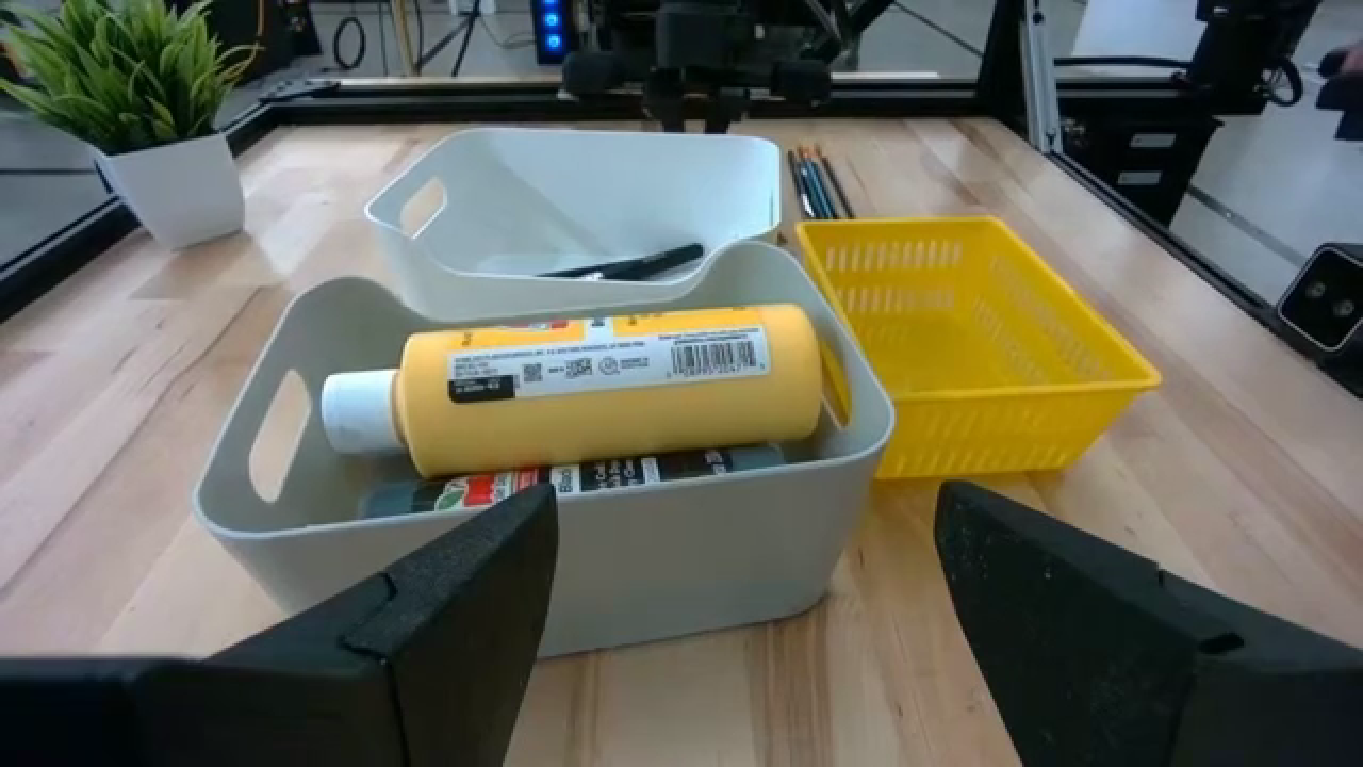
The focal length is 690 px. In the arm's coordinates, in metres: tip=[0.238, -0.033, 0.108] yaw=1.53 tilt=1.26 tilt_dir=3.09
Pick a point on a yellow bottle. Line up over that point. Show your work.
Yellow bottle: at (576, 384)
Going straight down, the gripper lands: below the picture
Error right in the picture ≈ -0.046 m
Error up in the picture ≈ 0.101 m
Picture right, in the arm's axes = (cos(yaw), sin(yaw)) = (cos(1.53), sin(1.53)) = (0.041, 0.999)
Picture up, in the arm's axes = (-sin(yaw), cos(yaw)) = (-0.999, 0.041)
Move = error right · picture right + error up · picture up = -0.046 · (0.041, 0.999) + 0.101 · (-0.999, 0.041) = (-0.103, -0.042) m
Goal = tip + move = (0.238, -0.033) + (-0.103, -0.042) = (0.135, -0.075) m
Distance to move = √((-0.103)² + (-0.042)²) = 0.111 m
Lined up before moving (within 0.02 m)? 0.111 ≥ 0.02, so no
